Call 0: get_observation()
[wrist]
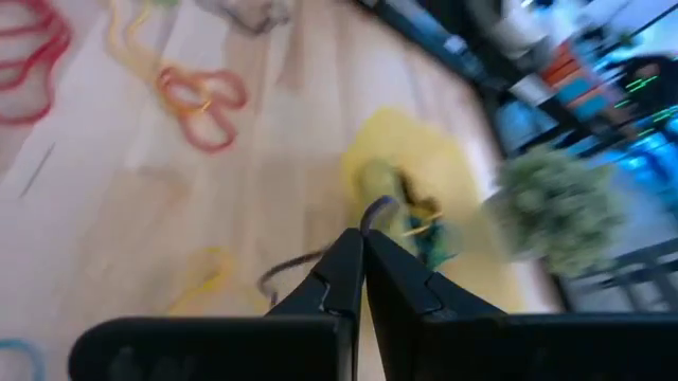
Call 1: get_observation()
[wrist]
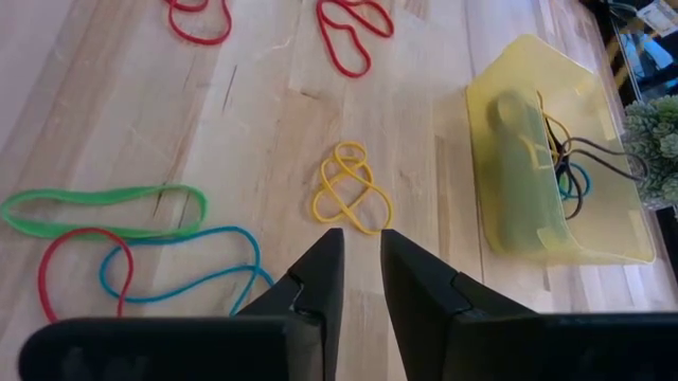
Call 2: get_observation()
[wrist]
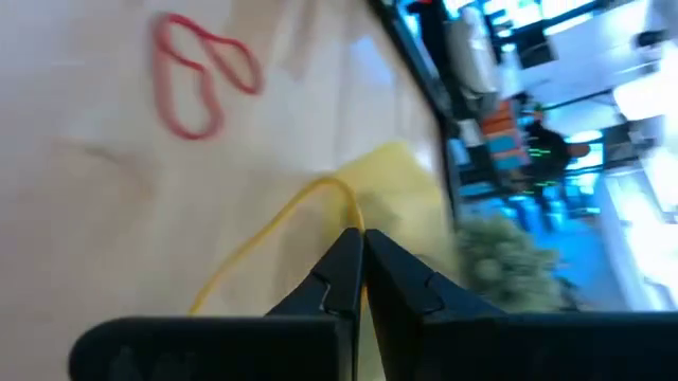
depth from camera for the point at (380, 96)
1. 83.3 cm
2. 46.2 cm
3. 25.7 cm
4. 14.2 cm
2
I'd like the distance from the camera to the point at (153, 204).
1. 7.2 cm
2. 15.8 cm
2
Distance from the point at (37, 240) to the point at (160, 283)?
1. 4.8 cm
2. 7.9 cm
1
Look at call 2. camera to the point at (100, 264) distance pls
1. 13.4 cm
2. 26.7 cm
1
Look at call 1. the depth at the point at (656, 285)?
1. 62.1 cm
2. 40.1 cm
2
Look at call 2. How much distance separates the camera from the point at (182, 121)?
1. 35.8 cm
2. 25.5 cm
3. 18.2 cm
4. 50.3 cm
3
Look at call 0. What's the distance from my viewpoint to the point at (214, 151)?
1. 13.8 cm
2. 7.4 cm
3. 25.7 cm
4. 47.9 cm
3
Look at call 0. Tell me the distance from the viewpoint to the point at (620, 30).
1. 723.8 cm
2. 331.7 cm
2
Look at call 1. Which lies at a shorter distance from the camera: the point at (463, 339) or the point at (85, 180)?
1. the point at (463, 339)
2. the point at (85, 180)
1
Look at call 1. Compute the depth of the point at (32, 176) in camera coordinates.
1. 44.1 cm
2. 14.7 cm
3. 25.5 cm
2
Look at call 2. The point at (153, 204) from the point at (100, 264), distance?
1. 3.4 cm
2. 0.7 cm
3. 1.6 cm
1
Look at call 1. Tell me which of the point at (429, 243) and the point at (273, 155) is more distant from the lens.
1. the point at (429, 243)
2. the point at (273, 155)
1
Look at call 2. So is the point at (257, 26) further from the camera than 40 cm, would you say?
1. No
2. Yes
1
